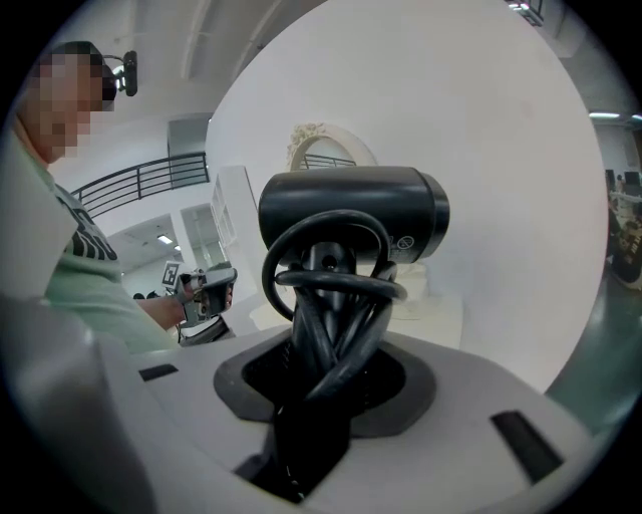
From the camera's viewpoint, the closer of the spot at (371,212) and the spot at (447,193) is the spot at (371,212).
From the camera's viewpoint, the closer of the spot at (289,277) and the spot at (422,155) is the spot at (289,277).
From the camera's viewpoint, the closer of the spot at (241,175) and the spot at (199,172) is the spot at (241,175).
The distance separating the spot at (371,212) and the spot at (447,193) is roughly 44 cm.
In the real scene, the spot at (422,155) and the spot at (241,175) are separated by 143 cm, point to point.
